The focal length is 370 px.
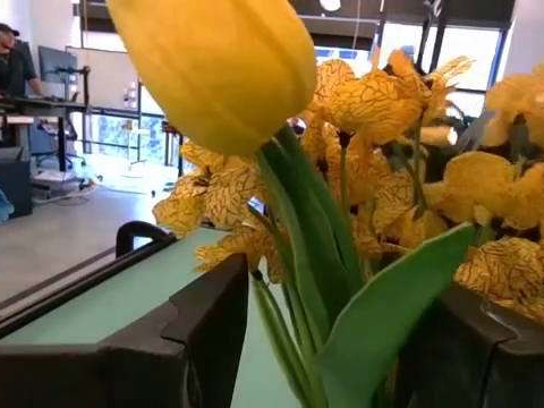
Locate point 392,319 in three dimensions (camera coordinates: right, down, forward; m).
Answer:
(0.025, 0.024, 0.076)

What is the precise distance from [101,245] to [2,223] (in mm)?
941

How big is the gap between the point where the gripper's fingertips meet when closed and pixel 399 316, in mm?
36

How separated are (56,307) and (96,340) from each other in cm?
9.9

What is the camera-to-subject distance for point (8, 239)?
9.195 ft

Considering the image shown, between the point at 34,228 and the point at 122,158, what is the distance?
1983 mm

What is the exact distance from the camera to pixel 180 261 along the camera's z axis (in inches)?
26.51

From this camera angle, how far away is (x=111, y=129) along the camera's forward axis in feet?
15.812

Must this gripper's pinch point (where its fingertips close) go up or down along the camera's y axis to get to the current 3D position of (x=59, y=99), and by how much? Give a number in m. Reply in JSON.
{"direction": "up", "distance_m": 1.090}

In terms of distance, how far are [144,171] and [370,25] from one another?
3383 millimetres

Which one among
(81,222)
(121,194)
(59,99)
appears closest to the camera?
(81,222)

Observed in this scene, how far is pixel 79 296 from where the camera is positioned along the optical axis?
0.521 m

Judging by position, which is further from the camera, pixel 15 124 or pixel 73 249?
pixel 15 124

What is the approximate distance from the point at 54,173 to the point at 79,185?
0.271m

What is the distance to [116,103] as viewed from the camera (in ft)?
16.318

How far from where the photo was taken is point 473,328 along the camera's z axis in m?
0.062

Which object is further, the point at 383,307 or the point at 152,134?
the point at 152,134

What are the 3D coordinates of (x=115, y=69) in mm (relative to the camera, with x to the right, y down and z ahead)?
(-2068, -1772, 4889)

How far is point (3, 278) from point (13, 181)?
51.37 inches

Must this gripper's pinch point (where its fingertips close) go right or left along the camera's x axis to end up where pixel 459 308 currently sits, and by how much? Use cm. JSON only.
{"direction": "right", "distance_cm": 2.3}

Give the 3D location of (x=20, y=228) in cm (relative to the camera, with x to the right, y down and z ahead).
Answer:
(-204.9, 19.9, 302.5)

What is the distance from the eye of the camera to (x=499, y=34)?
144.99 inches

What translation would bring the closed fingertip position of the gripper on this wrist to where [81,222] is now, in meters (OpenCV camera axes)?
(-1.720, 0.148, 3.205)

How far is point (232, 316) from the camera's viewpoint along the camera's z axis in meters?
0.084

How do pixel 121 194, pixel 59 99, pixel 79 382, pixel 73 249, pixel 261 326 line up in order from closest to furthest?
pixel 79 382
pixel 261 326
pixel 73 249
pixel 59 99
pixel 121 194

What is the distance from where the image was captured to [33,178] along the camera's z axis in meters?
3.800

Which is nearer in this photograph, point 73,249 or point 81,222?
point 73,249
